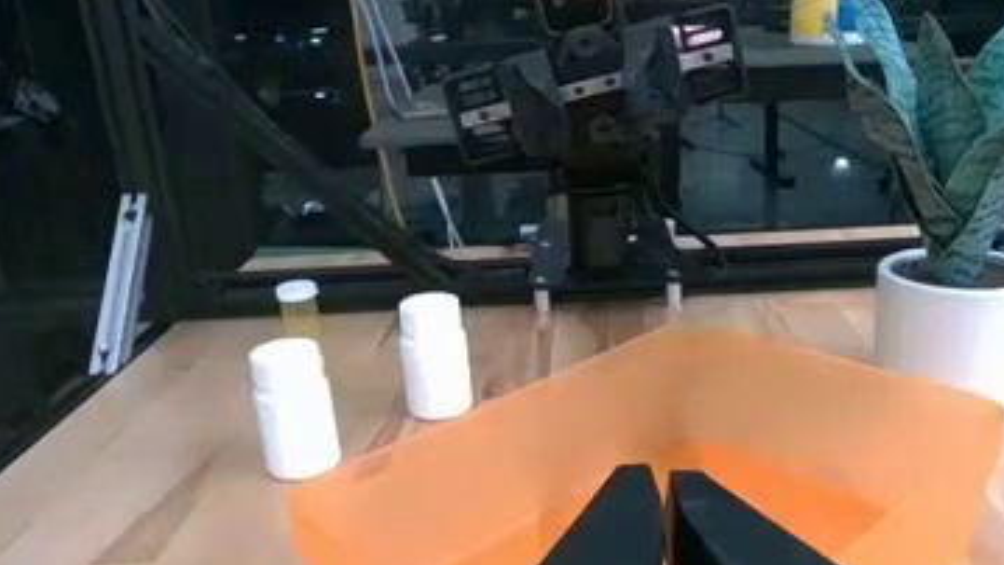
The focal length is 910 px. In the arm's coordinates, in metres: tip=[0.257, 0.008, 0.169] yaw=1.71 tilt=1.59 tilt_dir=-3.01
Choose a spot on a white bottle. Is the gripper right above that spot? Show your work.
White bottle: pixel (437, 353)
Going straight down, the gripper lands: below the picture
Gap right in the picture ~ -0.106 m
Gap up in the picture ~ 0.410 m
Picture right, in the arm's axes = (cos(yaw), sin(yaw)) = (cos(1.71), sin(1.71)) = (-0.139, 0.990)
Picture up, in the arm's axes = (-sin(yaw), cos(yaw)) = (-0.990, -0.139)
Move = gap right * picture right + gap up * picture up = -0.106 * (-0.139, 0.990) + 0.410 * (-0.990, -0.139) = (-0.391, -0.162) m
Target = tip + move = (0.257, 0.008) + (-0.391, -0.162) = (-0.134, -0.154) m
Length of the move = sqrt((-0.391)**2 + (-0.162)**2) = 0.423 m
Lined up (within 0.02 m)? 0.423 >= 0.02, so no
